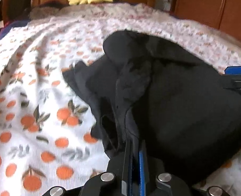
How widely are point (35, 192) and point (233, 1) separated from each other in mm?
1423

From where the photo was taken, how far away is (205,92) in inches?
6.80

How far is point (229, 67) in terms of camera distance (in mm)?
200

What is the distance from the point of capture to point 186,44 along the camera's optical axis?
2.171 ft

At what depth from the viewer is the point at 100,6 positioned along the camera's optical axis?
1382 millimetres

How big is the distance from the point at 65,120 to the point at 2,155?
0.112 m

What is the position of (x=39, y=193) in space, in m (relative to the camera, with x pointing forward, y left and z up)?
(0.128, 0.084, -0.093)

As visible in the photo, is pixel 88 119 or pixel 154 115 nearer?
pixel 154 115

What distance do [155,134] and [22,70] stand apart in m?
0.375

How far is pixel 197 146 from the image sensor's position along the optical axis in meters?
0.131

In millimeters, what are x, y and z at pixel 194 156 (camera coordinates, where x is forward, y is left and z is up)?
(128, -66, -52)

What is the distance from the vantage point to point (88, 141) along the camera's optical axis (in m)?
0.209

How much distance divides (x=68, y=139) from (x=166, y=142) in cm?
13.9

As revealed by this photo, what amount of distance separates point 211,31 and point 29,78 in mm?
975

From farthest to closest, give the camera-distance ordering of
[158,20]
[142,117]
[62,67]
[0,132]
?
[158,20], [62,67], [0,132], [142,117]

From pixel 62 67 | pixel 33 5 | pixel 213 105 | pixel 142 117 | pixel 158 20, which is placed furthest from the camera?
pixel 33 5

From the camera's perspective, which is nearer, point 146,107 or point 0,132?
point 146,107

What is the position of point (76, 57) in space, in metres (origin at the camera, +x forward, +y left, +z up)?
(0.450, 0.128, 0.118)

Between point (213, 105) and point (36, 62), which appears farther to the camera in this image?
point (36, 62)

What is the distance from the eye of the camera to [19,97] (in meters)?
0.275

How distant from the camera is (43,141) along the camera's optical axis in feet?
0.660

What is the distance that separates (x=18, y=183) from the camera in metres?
0.134

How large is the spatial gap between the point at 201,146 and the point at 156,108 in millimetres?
57
